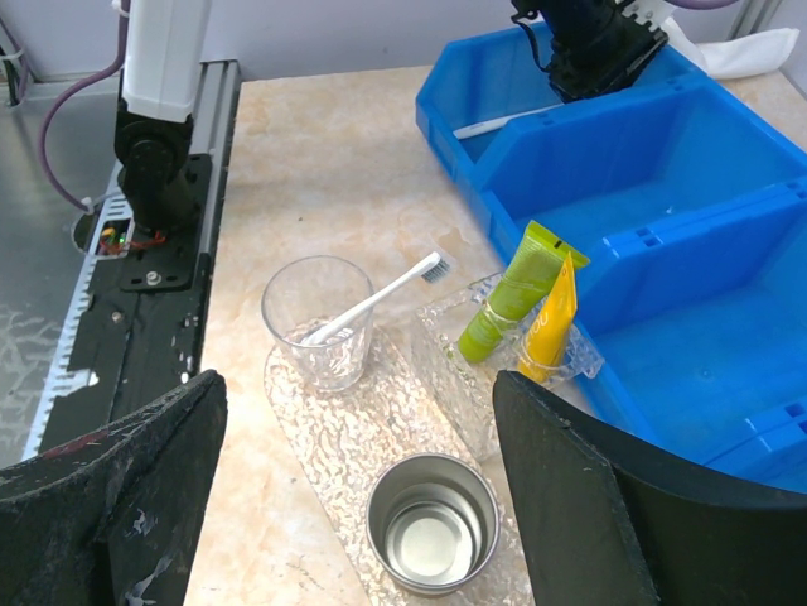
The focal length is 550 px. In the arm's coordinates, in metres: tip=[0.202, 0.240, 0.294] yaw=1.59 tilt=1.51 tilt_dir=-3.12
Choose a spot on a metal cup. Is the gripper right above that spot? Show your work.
Metal cup: pixel (430, 508)
Where the gripper would land: (375, 555)
Offset right in the image ≈ 0.036 m
Offset up in the image ≈ 0.035 m
Image right, in the arm's axes = (cos(yaw), sin(yaw)) = (cos(1.59), sin(1.59)) = (-0.019, 1.000)
Image up, in the arm's axes = (-sin(yaw), cos(yaw)) = (-1.000, -0.019)
Move = offset right · image right + offset up · image up = 0.036 · (-0.019, 1.000) + 0.035 · (-1.000, -0.019) = (-0.036, 0.035) m
Target = tip + move = (0.202, 0.240) + (-0.036, 0.035) = (0.166, 0.275) m
Distance to move = √((-0.036)² + 0.035²) = 0.050 m
Lined up (within 0.02 m)? 0.050 ≥ 0.02, so no
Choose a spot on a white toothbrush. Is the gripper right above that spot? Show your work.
White toothbrush: pixel (434, 268)
Where the gripper would land: (375, 555)
Offset right in the image ≈ 0.038 m
Offset up in the image ≈ 0.152 m
Image right, in the arm's axes = (cos(yaw), sin(yaw)) = (cos(1.59), sin(1.59)) = (-0.019, 1.000)
Image up, in the arm's axes = (-sin(yaw), cos(yaw)) = (-1.000, -0.019)
Move = offset right · image right + offset up · image up = 0.038 · (-0.019, 1.000) + 0.152 · (-1.000, -0.019) = (-0.153, 0.035) m
Target = tip + move = (0.202, 0.240) + (-0.153, 0.035) = (0.049, 0.275) m
Distance to move = √((-0.153)² + 0.035²) = 0.157 m
Lined up (within 0.02 m)? 0.157 ≥ 0.02, so no
